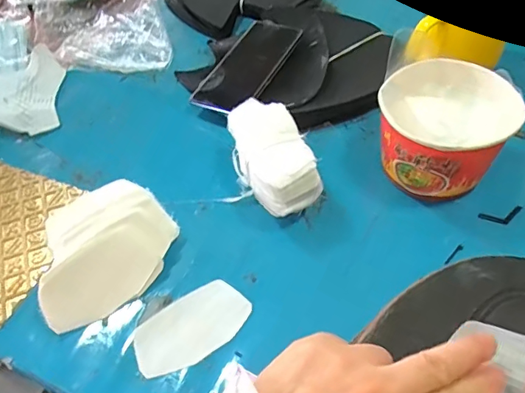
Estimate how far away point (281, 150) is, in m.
0.419
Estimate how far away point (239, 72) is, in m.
0.561
